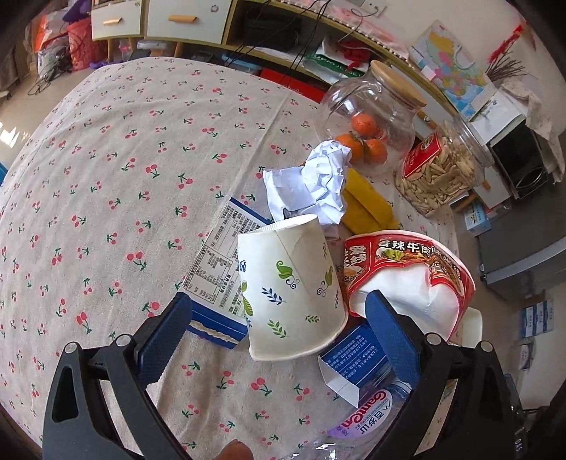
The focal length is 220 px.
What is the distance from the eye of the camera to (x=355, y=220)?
22.4 centimetres

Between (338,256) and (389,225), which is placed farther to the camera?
(389,225)

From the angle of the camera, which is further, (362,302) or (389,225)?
(389,225)

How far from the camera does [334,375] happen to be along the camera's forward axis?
0.13m

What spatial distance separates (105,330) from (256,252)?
0.460 ft

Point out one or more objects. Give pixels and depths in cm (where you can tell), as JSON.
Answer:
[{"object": "blue carton", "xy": [219, 262], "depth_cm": 15.0}, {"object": "cherry-print tablecloth", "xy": [106, 177], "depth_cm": 16.0}, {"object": "red noodle bowl", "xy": [410, 272], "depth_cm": 12.6}, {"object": "overturned white paper cup", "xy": [293, 287], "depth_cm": 11.8}, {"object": "crushed plastic bottle", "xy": [368, 421]}]

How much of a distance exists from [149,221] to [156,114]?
14.3cm

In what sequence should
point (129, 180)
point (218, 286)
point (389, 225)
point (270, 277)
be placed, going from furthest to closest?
point (389, 225) → point (129, 180) → point (218, 286) → point (270, 277)

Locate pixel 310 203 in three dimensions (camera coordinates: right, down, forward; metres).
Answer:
(0.025, -0.025, 0.172)

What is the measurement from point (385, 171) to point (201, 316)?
29.8cm

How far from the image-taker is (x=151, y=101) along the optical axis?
21.0cm

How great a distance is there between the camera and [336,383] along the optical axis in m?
0.14

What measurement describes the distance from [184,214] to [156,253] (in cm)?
4.1

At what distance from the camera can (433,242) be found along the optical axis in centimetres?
16.5

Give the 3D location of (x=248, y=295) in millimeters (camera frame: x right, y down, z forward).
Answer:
(-18, 36, 124)

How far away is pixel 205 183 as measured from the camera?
0.626 ft

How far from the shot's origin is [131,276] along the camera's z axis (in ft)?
0.47

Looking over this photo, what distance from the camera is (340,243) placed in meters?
0.22
